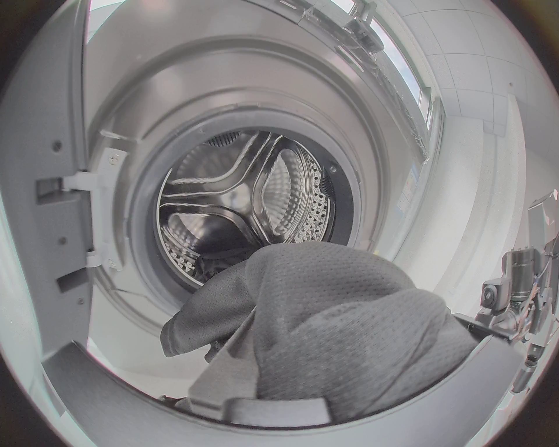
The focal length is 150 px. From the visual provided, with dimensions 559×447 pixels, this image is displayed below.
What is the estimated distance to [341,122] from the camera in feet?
0.51

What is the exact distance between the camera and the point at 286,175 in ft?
1.55

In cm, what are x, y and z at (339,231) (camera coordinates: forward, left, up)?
(26.2, -11.0, -1.6)

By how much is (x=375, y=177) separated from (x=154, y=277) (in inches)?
13.13

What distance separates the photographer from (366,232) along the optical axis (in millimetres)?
254

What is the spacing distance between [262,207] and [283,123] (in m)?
0.34

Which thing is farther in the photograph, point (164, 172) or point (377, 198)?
point (377, 198)

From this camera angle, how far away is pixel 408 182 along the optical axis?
24.8 cm

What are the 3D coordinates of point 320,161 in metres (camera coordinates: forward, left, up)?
(0.204, -0.060, 0.088)

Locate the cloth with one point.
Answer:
(338, 326)

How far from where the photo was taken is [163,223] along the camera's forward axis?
37.0cm

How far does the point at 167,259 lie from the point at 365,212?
1.073 ft

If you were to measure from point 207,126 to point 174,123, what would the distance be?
29 millimetres

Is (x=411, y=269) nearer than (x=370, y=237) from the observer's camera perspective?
No

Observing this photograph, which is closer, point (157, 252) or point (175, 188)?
point (157, 252)

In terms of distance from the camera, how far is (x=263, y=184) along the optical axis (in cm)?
43.6

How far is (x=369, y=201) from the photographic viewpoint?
0.732 feet

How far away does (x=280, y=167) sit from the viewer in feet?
1.49
